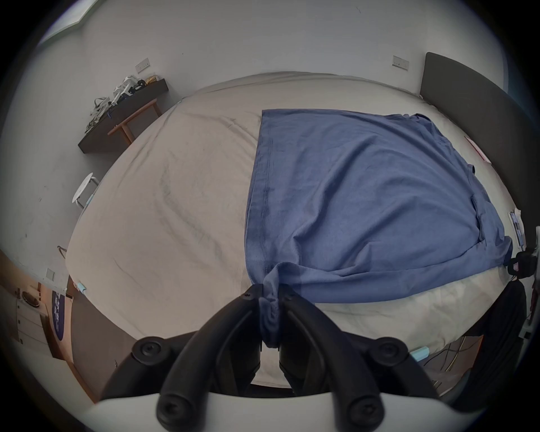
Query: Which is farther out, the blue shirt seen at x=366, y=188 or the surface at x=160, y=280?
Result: The blue shirt seen at x=366, y=188.
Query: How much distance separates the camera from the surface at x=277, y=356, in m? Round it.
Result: 0.12 m from the camera.
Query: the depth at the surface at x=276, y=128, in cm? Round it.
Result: Roughly 34 cm.
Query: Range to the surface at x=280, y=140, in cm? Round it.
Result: Estimated at 31 cm.
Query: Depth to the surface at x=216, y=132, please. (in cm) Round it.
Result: Estimated at 38 cm.
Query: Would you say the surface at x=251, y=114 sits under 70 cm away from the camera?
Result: yes
